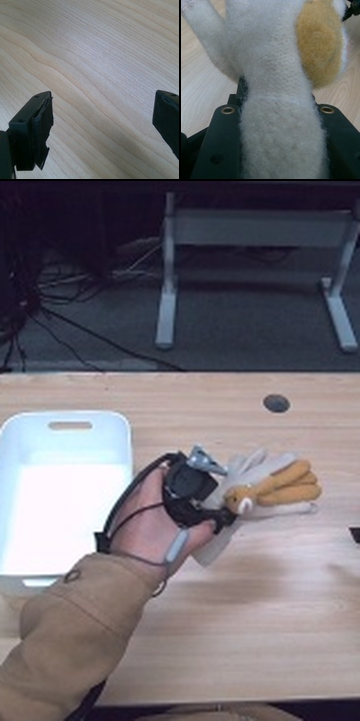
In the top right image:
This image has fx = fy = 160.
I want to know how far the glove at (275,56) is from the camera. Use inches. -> Roughly 2.8 inches
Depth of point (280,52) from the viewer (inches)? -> Roughly 2.8 inches
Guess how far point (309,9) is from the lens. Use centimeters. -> Roughly 7.2 centimeters
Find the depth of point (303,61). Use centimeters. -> Roughly 7.4 centimeters
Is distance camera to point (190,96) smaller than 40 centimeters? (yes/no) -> Yes
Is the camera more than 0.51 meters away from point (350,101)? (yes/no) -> No
